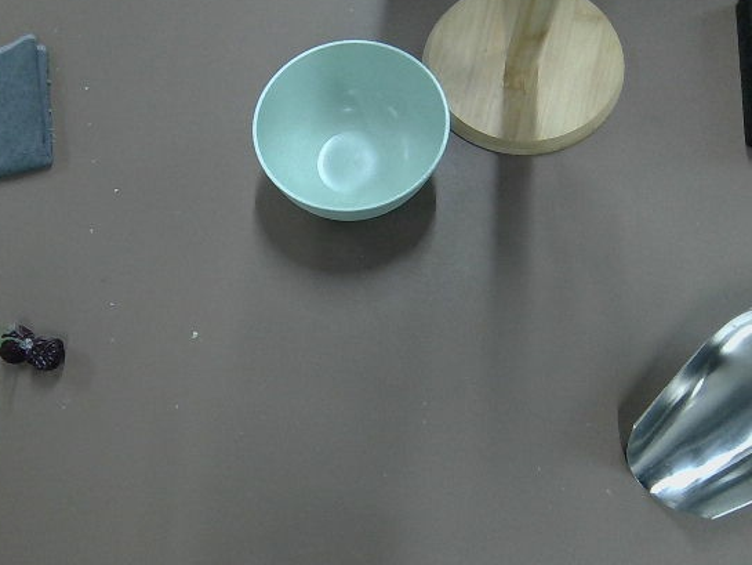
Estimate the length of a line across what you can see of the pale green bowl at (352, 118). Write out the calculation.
Real span ≈ 12.9 cm
Edges: (285, 193), (417, 61)
Apparent span = √((417 - 285)² + (193 - 61)²) = 187 px
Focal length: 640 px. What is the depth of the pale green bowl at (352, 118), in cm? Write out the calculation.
Depth = focal length × real span / apparent span = 640 × 12.9 / 187 = 44.1 cm
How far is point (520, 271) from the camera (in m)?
0.452
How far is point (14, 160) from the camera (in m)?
0.511
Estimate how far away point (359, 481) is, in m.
0.423
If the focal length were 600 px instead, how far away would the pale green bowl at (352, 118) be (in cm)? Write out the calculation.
Depth = focal length × real span / apparent span = 600 × 12.9 / 187 = 41.4 cm
